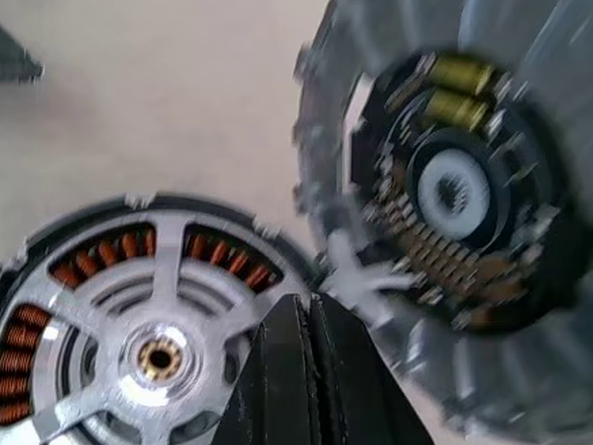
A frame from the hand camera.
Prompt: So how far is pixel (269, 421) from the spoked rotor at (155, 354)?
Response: 38 mm

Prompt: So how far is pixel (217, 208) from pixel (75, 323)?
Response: 36 mm

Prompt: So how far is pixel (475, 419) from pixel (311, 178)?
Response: 60 mm

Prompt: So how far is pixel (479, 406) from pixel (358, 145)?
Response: 56 mm

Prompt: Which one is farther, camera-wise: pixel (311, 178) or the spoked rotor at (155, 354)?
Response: pixel (311, 178)

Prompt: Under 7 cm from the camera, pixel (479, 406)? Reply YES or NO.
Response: NO

